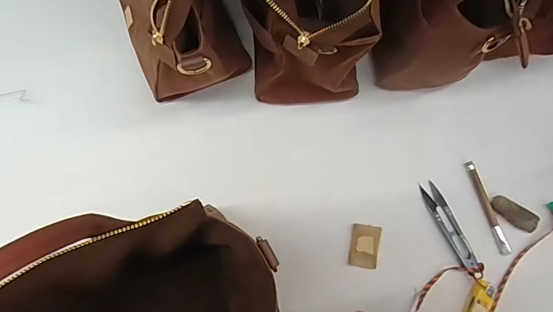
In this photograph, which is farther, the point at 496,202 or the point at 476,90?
the point at 476,90

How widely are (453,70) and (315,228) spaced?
235 mm

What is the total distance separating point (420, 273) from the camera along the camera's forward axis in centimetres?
44.3

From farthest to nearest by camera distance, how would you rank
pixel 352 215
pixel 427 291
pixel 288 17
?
pixel 352 215, pixel 427 291, pixel 288 17

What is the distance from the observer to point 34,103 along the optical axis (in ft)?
1.597

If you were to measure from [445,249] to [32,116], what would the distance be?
0.514 m

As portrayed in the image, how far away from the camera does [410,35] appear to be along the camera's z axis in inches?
16.08

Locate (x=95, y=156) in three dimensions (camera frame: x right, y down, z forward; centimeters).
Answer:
(-22.3, 0.1, 49.0)

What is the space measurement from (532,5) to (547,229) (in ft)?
0.879

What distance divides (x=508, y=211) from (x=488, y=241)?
0.044 m

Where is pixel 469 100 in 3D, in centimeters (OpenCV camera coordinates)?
(25.3, -7.2, 51.8)

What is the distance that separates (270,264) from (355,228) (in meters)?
0.198

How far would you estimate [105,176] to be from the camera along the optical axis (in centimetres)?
48.3

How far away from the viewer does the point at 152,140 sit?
502 mm

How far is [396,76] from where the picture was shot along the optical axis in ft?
1.541

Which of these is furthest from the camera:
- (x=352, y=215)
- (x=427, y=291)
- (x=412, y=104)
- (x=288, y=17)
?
(x=412, y=104)

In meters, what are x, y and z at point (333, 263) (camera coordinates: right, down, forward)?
(0.065, 0.122, 0.451)

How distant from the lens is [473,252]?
0.447 m

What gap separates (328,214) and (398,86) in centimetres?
18.2

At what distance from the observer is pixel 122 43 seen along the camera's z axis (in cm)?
51.6

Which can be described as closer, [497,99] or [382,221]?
[382,221]

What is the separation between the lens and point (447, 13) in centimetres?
34.9

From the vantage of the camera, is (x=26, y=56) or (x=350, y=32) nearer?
(x=350, y=32)
